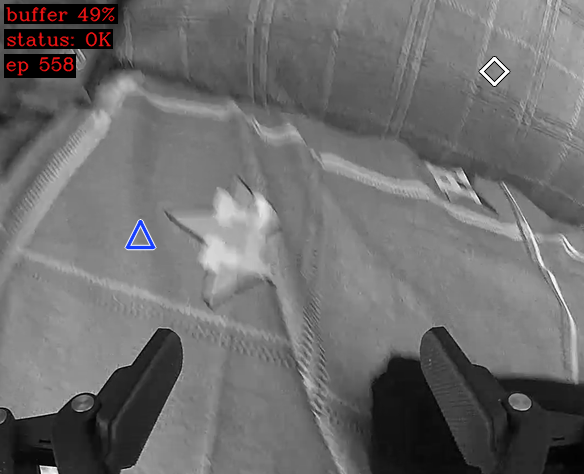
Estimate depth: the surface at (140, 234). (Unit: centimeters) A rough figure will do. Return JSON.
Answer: {"estimate_cm": 20}
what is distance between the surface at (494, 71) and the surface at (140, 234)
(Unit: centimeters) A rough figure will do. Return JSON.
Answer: {"estimate_cm": 40}
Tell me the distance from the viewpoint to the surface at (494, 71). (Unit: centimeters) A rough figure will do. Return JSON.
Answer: {"estimate_cm": 31}
